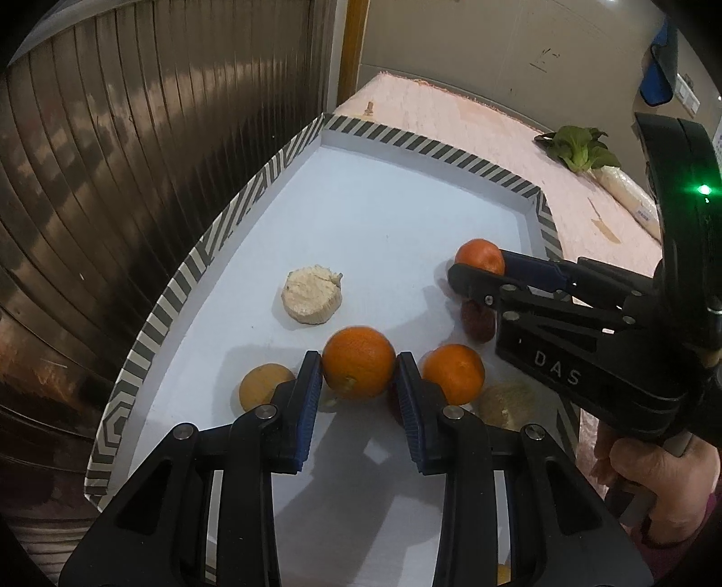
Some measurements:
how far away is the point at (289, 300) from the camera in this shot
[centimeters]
The depth is 14.1 cm.
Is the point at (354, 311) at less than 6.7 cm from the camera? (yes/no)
no
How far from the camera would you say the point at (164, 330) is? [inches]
The depth is 4.5 in.
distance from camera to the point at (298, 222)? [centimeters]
About 18.9 cm from the camera.
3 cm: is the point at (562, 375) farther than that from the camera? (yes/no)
yes
